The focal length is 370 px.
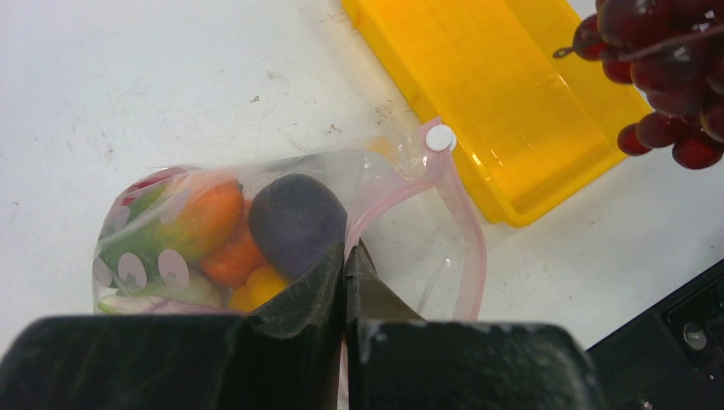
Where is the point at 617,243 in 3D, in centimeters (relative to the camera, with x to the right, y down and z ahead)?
(31.9, 4.2, 45.3)

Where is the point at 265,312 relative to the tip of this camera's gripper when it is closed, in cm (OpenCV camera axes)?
(-1.5, 0.5, -7.0)

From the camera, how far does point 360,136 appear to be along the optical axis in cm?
43.4

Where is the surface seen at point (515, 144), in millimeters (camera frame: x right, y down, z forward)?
(195, -82, 463)

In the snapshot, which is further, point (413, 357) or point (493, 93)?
point (493, 93)

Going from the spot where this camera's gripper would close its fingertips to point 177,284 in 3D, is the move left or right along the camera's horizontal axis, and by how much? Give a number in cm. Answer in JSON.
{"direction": "left", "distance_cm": 11.3}

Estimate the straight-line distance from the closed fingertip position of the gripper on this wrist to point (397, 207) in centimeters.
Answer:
27.4

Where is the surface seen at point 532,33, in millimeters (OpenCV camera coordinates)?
(238, -243, 506)

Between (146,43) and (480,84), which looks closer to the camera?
(146,43)

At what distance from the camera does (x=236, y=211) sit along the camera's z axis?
0.826 ft

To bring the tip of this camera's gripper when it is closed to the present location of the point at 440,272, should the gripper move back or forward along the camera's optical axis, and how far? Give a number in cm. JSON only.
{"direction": "forward", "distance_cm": 25.8}

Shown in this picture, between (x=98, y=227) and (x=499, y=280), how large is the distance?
42.4 cm

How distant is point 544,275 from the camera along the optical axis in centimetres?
42.6

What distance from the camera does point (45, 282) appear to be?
34.3 cm

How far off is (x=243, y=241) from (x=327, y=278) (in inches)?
6.34

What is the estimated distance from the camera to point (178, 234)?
0.241m

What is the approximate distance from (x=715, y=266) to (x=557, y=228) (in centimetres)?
22.2

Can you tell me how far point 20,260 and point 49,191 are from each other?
6.9 centimetres

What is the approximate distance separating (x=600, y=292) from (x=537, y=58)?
0.317 meters

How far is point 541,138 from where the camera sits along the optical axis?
0.472 m

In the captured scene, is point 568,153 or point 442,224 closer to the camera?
point 442,224

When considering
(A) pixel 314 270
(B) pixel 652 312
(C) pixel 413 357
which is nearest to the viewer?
(C) pixel 413 357

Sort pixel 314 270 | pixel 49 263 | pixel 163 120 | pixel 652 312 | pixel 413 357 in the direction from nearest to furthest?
pixel 413 357, pixel 314 270, pixel 49 263, pixel 163 120, pixel 652 312

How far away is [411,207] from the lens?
0.422m

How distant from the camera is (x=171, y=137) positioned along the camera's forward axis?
0.397 m

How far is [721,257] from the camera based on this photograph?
472 mm

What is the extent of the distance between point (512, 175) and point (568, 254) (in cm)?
11.4
